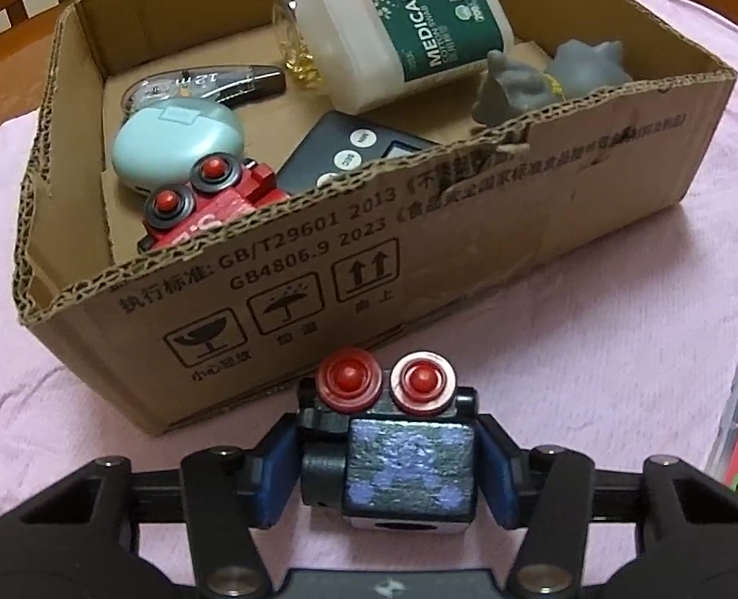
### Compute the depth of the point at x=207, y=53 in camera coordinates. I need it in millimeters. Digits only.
291

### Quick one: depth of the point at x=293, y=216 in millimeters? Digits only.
118

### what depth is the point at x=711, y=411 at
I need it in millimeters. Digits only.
161

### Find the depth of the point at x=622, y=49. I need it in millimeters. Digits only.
197

